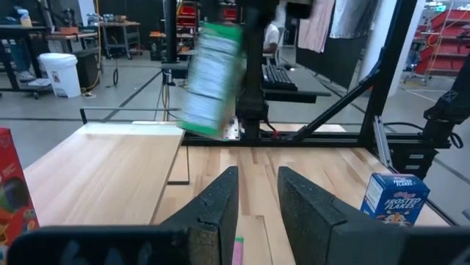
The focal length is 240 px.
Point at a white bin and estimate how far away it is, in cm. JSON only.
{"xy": [59, 62], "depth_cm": 327.3}
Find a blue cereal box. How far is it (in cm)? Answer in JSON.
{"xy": [397, 191], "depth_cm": 36.4}
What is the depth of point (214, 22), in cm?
26.9
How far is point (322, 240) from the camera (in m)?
0.063
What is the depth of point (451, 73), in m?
4.971
